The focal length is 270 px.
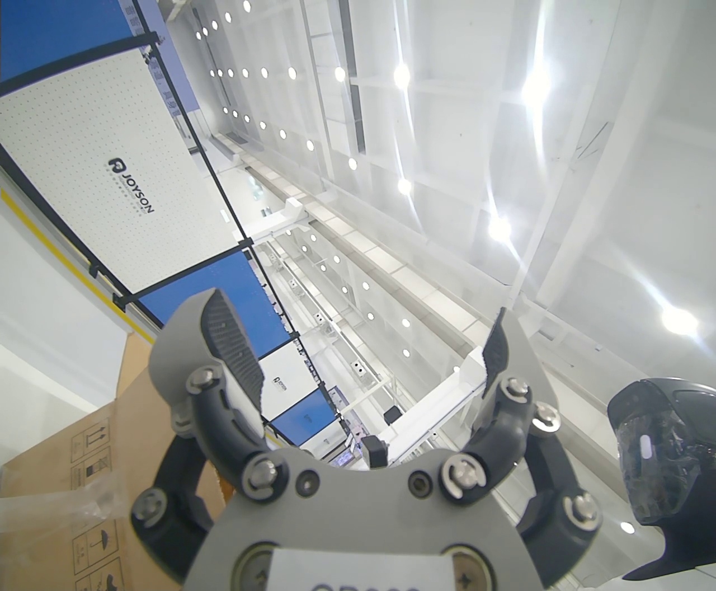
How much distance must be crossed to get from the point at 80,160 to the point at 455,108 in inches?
194.28

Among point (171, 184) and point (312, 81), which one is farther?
point (312, 81)

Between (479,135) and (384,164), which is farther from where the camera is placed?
(384,164)

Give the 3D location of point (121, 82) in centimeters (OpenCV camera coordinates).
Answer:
(-147.5, -128.4, 146.1)

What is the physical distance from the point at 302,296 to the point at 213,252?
679.4 centimetres

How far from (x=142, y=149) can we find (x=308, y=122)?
22.888ft

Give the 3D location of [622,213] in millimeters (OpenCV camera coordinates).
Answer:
(3355, -1073, 3275)

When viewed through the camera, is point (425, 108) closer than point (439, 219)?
Yes

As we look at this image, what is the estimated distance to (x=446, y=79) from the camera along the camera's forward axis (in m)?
4.216

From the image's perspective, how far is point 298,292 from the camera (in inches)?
358.93

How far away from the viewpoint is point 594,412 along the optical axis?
4720 millimetres

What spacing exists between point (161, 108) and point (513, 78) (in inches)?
168.26

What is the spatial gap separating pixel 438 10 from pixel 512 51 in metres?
1.331

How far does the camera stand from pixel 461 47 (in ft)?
12.357

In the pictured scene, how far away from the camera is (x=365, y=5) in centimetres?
437.6

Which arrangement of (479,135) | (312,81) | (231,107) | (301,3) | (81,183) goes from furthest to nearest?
(231,107) > (312,81) > (301,3) > (479,135) > (81,183)

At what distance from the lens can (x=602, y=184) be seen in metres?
3.205

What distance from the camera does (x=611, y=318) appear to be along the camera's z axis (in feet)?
13.323

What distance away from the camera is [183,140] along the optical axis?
180.2 centimetres

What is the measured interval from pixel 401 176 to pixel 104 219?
550.4cm

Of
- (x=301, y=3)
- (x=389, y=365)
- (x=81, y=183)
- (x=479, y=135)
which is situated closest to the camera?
(x=81, y=183)

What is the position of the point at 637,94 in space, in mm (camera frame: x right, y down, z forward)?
(2906, -2147, 2475)

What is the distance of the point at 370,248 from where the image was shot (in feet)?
26.129
